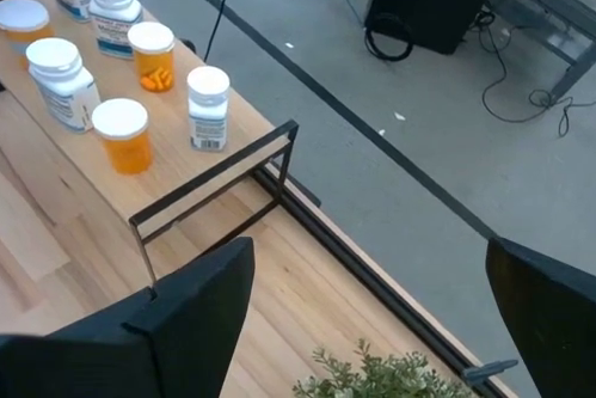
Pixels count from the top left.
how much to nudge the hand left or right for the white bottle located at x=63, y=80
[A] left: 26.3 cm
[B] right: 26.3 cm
[A]
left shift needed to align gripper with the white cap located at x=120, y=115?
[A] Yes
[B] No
[A]
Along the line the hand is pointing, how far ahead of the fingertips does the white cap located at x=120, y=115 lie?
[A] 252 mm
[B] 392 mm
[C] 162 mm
[A]
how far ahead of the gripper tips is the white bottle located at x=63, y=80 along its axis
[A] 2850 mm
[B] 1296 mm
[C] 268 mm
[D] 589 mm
[C]
